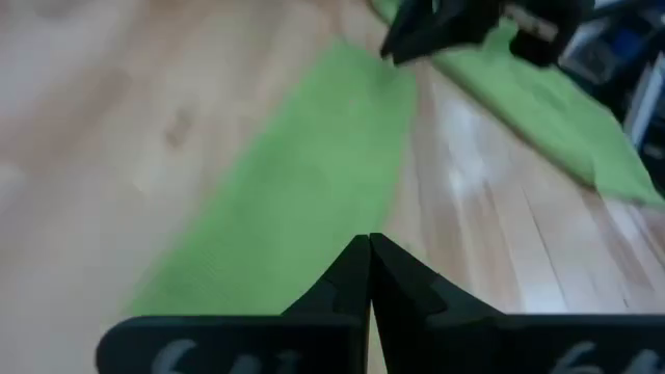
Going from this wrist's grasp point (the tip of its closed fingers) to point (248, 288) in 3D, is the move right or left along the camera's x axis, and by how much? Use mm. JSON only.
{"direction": "left", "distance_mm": 54}

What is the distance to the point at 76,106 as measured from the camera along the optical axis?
0.630ft

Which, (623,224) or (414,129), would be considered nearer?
(414,129)

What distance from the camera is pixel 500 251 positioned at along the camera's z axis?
0.853ft

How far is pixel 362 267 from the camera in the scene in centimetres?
7.9

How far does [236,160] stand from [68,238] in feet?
0.312

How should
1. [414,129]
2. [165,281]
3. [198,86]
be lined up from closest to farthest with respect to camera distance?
[165,281]
[198,86]
[414,129]

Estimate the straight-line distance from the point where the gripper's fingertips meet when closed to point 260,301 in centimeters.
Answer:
8.3

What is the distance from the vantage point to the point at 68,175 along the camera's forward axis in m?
0.167

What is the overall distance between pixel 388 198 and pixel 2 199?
0.696 ft

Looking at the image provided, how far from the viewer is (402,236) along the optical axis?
0.231 m

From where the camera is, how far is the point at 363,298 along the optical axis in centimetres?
6.4

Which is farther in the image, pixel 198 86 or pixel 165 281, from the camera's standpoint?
pixel 198 86

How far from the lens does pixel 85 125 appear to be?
187 millimetres

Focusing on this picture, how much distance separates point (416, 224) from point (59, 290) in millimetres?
202

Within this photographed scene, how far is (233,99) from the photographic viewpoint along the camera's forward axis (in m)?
0.247

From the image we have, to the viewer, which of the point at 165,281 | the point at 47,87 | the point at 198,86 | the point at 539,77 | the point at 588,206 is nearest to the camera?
the point at 165,281

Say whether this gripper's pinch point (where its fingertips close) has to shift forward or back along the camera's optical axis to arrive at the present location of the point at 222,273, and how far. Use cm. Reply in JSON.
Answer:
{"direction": "forward", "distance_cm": 5.9}

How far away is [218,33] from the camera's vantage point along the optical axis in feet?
0.947

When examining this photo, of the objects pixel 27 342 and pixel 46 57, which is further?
pixel 46 57

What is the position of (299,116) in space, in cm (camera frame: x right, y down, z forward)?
(-2.8, -5.8, 26.3)

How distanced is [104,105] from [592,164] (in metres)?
0.486

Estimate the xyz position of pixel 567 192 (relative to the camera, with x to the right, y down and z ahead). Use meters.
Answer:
(0.252, 0.002, 0.362)

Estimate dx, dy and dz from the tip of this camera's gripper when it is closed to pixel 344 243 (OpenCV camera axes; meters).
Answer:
(-0.005, 0.014, 0.099)

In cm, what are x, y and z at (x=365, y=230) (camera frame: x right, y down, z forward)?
(1.9, 2.6, 22.1)

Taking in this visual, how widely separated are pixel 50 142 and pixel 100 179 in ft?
0.109

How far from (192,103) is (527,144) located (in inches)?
14.25
